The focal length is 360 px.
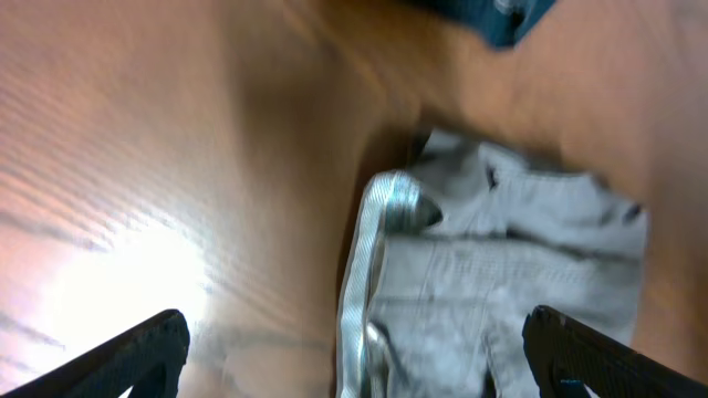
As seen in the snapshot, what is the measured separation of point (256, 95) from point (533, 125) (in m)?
0.229

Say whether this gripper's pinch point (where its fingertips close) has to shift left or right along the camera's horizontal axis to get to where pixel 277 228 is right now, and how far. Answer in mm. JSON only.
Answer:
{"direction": "left", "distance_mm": 54}

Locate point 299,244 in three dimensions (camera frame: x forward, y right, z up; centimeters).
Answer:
(25.6, -4.1, -3.2)

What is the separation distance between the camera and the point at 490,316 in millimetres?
274

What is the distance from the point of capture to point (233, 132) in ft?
0.762

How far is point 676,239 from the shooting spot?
385mm

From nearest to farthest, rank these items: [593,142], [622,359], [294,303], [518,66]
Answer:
[622,359]
[294,303]
[518,66]
[593,142]

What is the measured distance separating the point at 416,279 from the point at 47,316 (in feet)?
0.759

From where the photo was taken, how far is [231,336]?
248 millimetres

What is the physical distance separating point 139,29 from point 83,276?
0.499 ft

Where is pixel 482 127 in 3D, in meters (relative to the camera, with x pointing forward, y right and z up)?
(0.290, 0.102, 0.058)

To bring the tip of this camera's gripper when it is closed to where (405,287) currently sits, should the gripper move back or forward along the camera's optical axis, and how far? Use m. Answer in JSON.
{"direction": "forward", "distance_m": 0.156}

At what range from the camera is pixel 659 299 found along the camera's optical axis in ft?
1.275

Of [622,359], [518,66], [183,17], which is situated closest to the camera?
[622,359]

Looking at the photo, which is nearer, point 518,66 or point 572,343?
point 572,343

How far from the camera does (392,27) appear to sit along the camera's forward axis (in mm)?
256

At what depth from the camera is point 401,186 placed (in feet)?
0.807

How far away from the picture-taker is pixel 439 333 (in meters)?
0.261

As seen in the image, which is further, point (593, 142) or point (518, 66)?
point (593, 142)

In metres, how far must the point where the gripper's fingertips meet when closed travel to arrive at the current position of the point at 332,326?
0.187

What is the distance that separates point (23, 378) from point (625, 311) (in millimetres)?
445

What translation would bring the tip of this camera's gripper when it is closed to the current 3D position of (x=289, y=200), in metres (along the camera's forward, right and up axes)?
(0.154, -0.046, 0.033)

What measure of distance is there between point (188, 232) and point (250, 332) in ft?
0.270

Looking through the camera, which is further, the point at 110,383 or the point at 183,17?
the point at 183,17

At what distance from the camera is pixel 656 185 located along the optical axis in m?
0.364

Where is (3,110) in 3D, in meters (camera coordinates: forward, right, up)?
(0.194, -0.192, 0.049)

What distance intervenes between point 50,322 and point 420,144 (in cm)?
26.6
